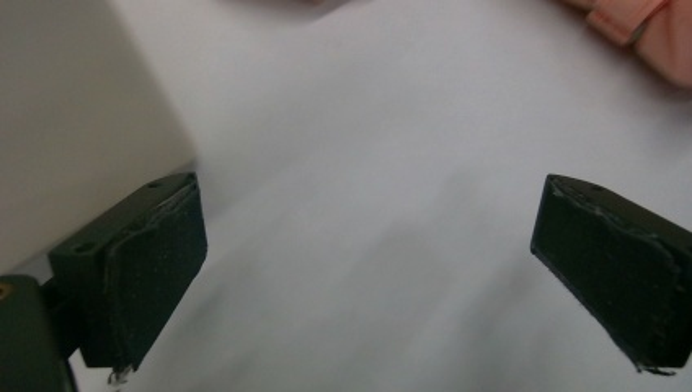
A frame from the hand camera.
pixel (160, 236) further from lens than the pink glove cuff near (653, 33)
Write 1 for yes and 0 for no.

0

What margin of depth does pixel (529, 255) have over pixel (640, 244)? Roughly is fine.

58 mm.

Not the pixel distance, the real one: how far is pixel (588, 98) from the pink glove cuff near (653, 33)? Roughly is fine.

36 mm.

What is the true 3D distance from pixel (335, 255) to pixel (586, 294)? Roughly is fine.

70 mm.

Pixel (588, 98) closer than pixel (586, 294)? Write 1 for yes and 0 for no.

0

I need to know: is pixel (335, 255) over 70 mm from the camera? Write 1 for yes and 0 for no.

1

Pixel (160, 236) to pixel (560, 105), how far? Roughly is fine.

162 mm.

How far is pixel (529, 255) located from pixel (640, 244)? Roughly is fine.

60 mm.

